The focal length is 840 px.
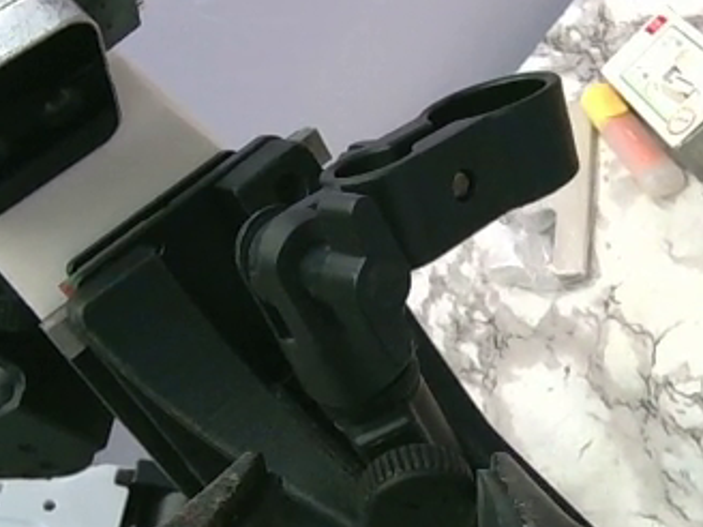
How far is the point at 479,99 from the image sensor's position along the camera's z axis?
178mm

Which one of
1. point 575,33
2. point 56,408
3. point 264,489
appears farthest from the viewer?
point 575,33

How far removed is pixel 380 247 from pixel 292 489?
7.0cm

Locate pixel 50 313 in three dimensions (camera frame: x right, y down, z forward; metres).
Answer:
(-0.068, 0.012, 0.194)

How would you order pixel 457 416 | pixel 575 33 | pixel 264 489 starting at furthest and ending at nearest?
1. pixel 575 33
2. pixel 457 416
3. pixel 264 489

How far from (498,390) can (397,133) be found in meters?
0.356

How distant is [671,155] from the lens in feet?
1.524

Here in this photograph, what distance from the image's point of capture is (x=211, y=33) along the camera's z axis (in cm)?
65.6

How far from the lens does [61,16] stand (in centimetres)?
16.0

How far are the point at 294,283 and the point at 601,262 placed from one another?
38.5 centimetres

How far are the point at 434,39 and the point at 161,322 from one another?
573 mm

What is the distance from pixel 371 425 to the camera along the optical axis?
0.151 m

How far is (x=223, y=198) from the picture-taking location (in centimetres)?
19.1

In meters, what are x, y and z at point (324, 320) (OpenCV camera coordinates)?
(-0.004, 0.010, 0.142)

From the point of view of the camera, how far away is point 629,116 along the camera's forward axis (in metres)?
0.516

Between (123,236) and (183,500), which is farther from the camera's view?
(183,500)

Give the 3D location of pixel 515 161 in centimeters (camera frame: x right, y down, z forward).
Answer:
(3.1, -1.9, 16.1)

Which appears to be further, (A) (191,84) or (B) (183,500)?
(A) (191,84)

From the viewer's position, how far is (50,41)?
0.525 ft

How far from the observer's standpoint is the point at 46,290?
0.629ft

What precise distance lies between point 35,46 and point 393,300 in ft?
0.265

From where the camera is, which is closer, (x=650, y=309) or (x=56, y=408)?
(x=56, y=408)

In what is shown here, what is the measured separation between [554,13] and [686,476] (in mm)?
470
